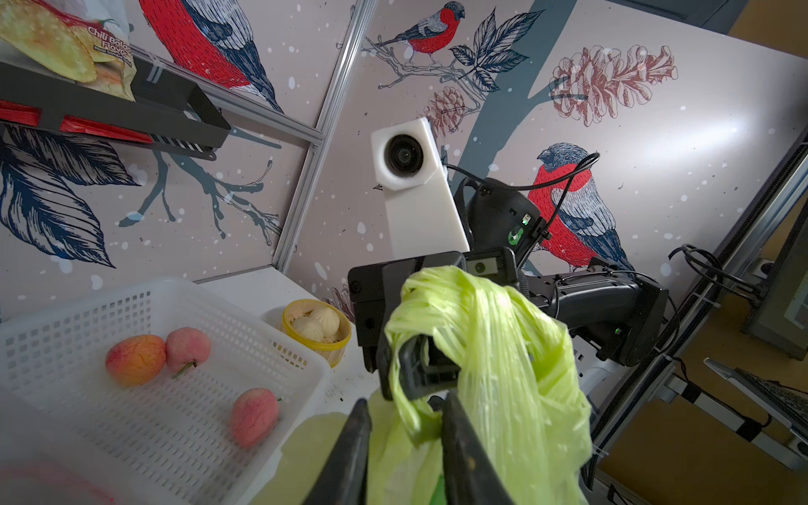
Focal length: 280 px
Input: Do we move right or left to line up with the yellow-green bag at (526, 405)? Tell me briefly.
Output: It's right for the yellow-green bag.
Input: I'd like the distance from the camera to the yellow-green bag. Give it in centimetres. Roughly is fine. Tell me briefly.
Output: 10cm.
